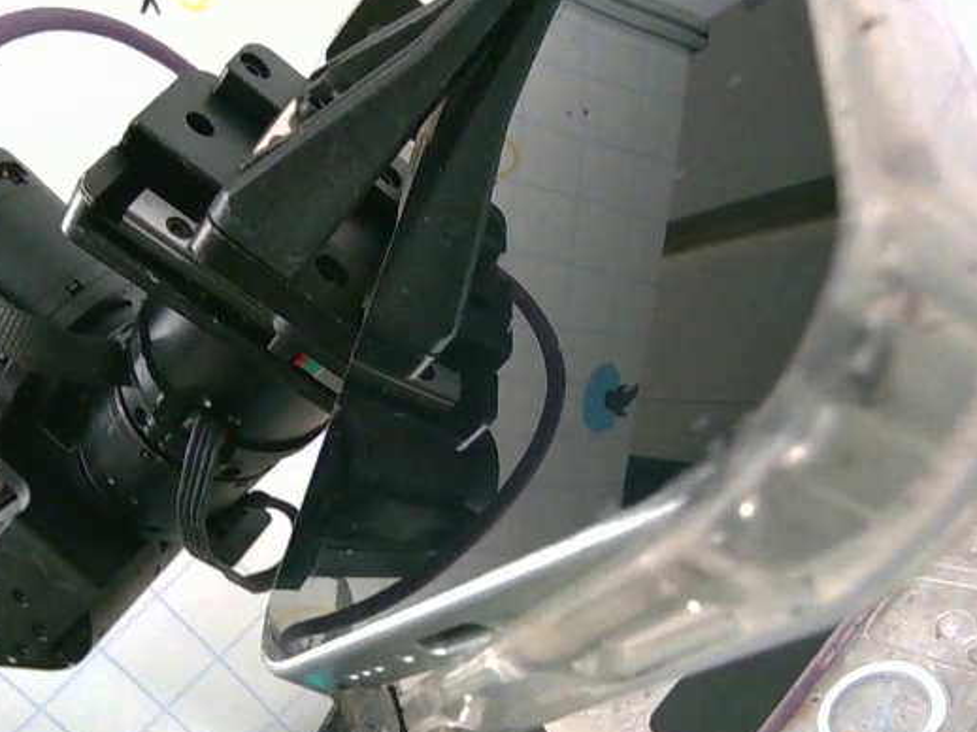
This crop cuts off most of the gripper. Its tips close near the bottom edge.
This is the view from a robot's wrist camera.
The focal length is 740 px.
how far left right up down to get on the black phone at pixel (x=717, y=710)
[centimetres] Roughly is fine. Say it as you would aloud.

right fifteen centimetres; down twenty-three centimetres

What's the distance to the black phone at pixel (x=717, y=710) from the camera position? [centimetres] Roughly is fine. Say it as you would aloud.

thirty-eight centimetres

